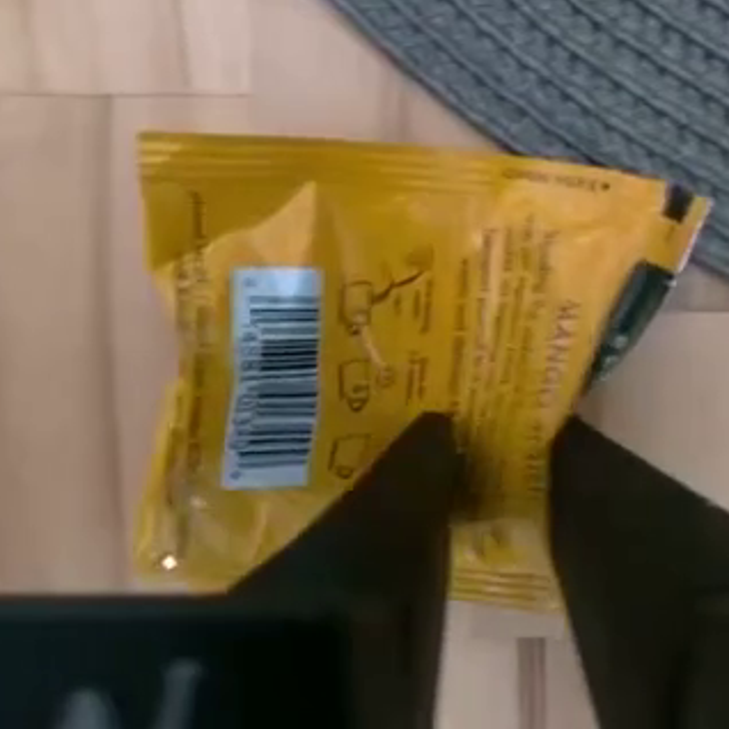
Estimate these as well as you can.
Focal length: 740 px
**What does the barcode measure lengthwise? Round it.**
3 centimeters

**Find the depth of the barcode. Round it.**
8 centimeters

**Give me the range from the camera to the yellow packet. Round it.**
9 centimeters

